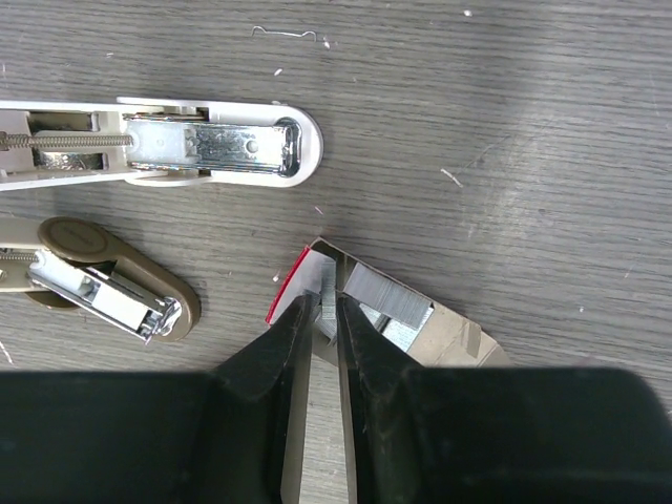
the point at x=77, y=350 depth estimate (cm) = 19.1
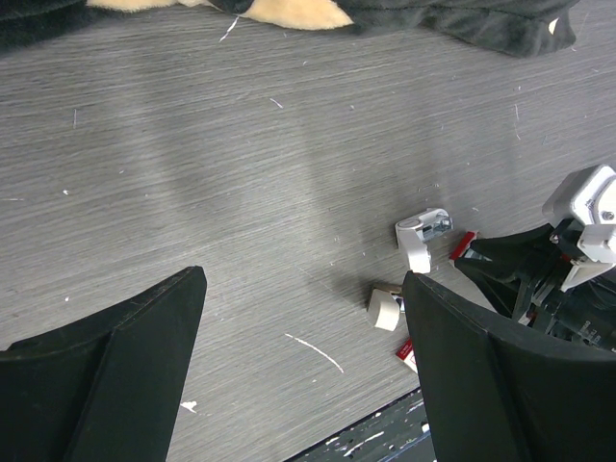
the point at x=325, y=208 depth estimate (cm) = 32.7
